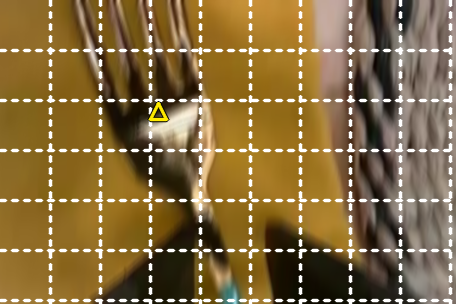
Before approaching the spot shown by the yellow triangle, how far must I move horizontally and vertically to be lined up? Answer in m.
0.019 meters left / 0.037 meters up
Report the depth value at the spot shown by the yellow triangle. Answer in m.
0.096 meters
